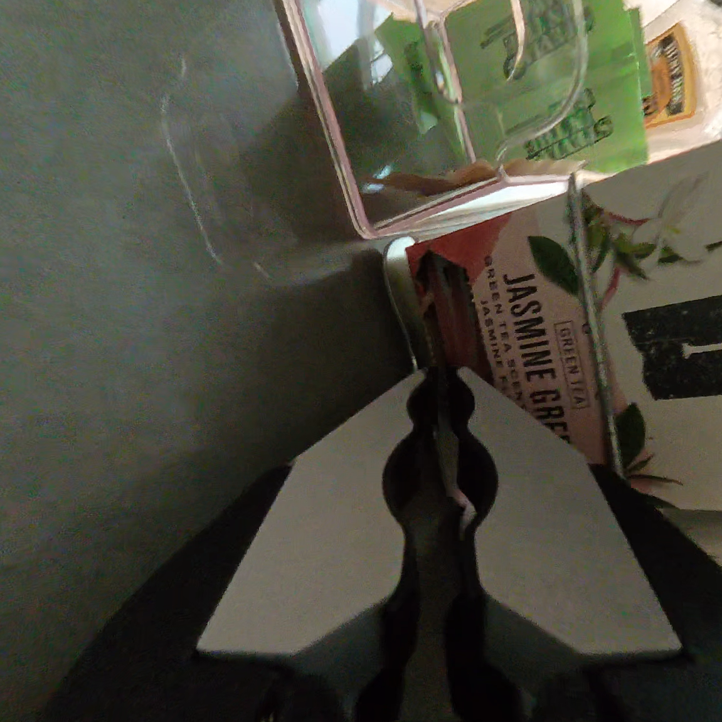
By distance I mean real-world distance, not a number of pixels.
distance from pixel (x=719, y=97) to pixel (x=682, y=473) is roughly 208 millimetres
In this image, the depth of pixel (x=719, y=97) is roughly 229 millimetres.
The z-distance from the camera to pixel (x=61, y=581) is 96 millimetres.
